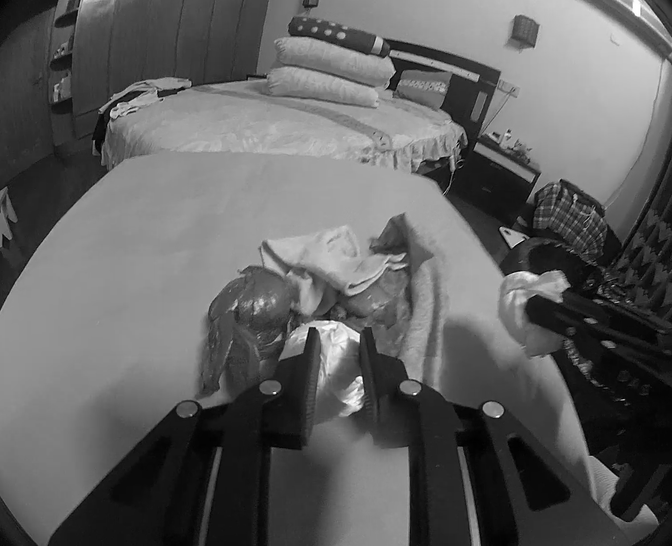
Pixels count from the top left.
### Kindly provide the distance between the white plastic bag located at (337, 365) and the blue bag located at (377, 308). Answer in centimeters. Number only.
7

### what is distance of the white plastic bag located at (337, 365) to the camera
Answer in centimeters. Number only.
12

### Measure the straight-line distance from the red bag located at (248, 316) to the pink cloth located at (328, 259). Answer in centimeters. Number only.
8

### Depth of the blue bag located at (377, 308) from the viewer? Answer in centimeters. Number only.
17

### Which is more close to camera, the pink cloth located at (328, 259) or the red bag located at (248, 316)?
red bag

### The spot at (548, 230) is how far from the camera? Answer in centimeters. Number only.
149

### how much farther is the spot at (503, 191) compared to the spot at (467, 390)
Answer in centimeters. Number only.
135

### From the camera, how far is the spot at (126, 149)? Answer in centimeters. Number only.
69

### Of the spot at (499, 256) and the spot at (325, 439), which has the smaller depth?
spot at (325, 439)

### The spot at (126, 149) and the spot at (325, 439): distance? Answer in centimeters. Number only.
107

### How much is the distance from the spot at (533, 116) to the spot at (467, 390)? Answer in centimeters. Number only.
221

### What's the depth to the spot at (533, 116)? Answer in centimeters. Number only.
137

